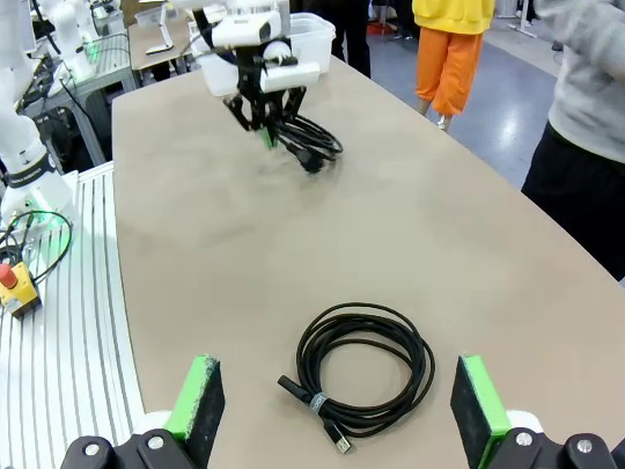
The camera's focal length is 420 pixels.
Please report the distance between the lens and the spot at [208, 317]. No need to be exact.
0.48 m.
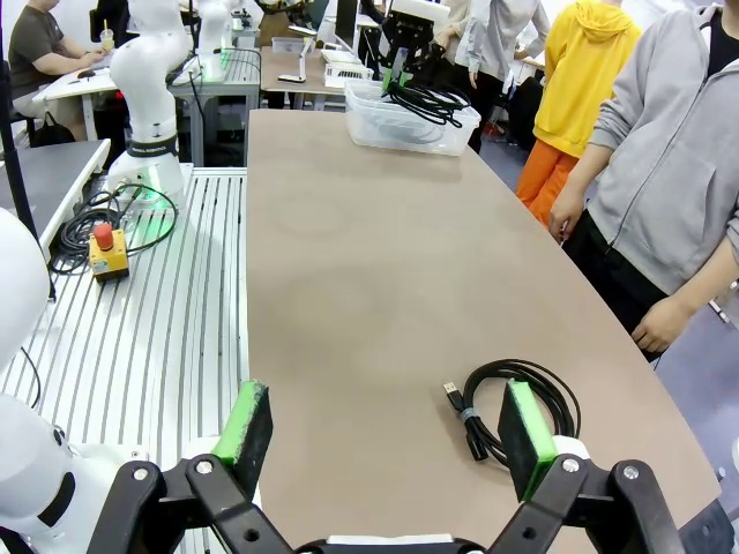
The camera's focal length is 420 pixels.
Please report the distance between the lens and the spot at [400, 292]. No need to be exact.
0.59 m.
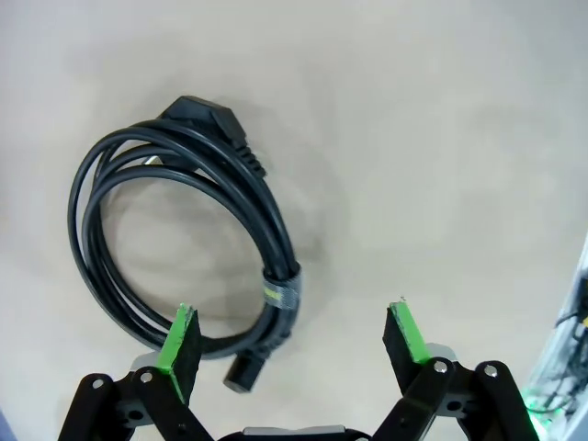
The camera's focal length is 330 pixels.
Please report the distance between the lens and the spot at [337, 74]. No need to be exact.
0.18 m.
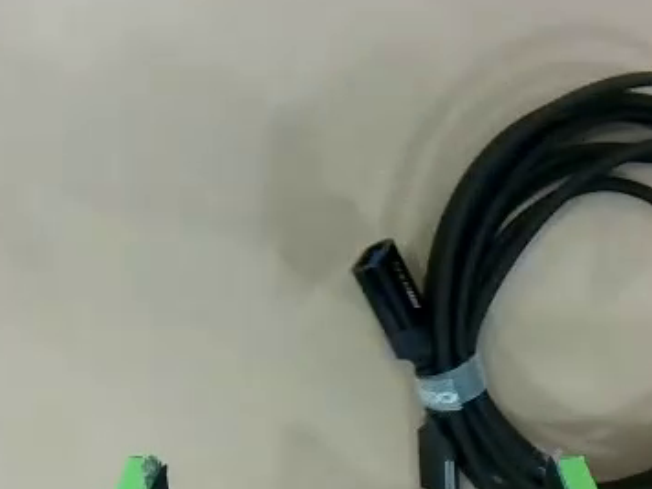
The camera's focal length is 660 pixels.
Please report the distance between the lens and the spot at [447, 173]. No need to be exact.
0.19 m.
